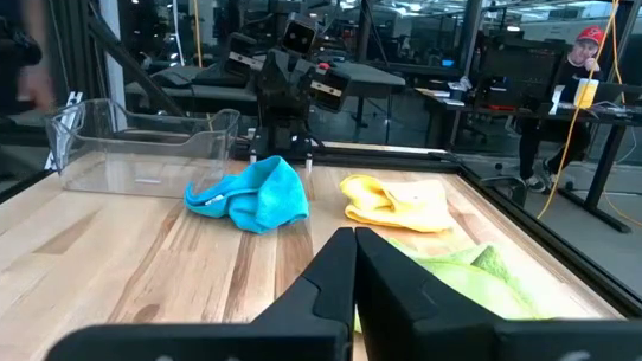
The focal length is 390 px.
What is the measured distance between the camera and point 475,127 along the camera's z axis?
397.6 centimetres

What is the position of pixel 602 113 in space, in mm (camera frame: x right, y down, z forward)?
(1957, -470, 2644)

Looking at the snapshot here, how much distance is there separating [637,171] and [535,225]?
4.893 metres

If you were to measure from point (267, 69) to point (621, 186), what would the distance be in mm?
4324

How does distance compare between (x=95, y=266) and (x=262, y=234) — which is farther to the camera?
(x=262, y=234)

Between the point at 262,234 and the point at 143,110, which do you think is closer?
the point at 262,234

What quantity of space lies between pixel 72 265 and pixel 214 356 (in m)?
0.435

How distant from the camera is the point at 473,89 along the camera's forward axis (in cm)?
243.8

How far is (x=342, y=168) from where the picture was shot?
0.762 meters

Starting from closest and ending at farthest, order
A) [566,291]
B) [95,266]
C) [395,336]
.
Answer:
[395,336] < [95,266] < [566,291]

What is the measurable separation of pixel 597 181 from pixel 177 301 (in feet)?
12.046

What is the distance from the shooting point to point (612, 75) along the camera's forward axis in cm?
334.0

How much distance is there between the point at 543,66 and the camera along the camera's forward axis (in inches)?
93.68

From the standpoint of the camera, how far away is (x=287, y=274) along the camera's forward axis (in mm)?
414

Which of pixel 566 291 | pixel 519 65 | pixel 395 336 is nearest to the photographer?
pixel 395 336

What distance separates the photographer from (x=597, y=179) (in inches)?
123.14

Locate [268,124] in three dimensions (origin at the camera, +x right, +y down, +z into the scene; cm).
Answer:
(-10.2, -10.7, 74.1)

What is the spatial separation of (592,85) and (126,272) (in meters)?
3.139

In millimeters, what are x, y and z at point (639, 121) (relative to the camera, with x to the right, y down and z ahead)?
(2171, -405, 2593)

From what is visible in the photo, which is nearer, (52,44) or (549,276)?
(549,276)

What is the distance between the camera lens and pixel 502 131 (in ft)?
13.065

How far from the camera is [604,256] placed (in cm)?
243.0

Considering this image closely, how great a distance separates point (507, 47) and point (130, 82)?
2298 millimetres
